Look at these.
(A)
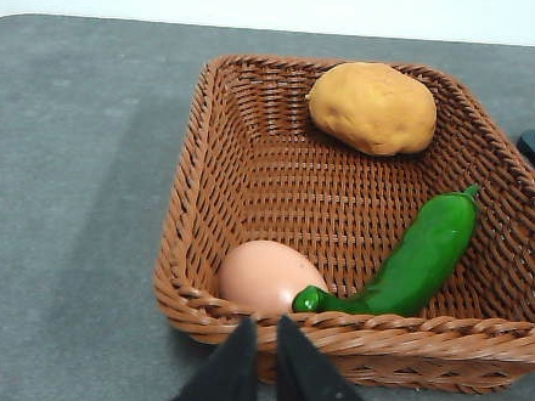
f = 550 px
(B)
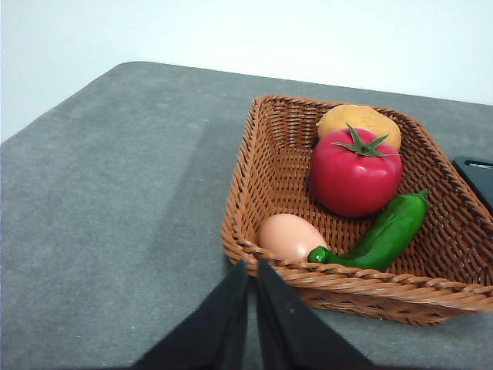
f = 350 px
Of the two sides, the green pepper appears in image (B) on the right.
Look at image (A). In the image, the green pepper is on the right.
